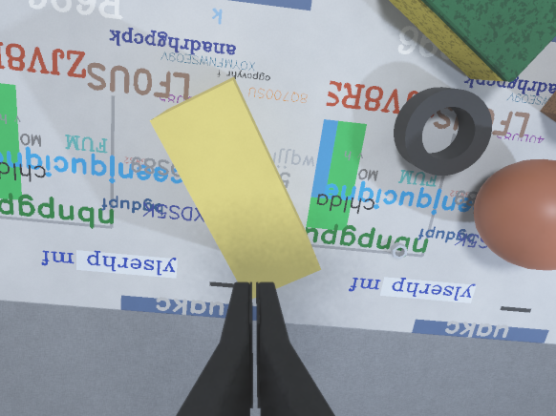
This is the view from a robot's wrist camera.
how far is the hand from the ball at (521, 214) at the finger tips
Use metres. I estimate 0.184 m.
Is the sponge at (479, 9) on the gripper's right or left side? right
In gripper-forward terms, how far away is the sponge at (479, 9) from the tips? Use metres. Estimated 0.120 m.
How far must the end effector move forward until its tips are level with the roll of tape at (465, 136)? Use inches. 6.0 in from the fingertips.
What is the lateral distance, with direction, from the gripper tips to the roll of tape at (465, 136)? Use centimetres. Estimate: 13.2 cm right.
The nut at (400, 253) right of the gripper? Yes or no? yes
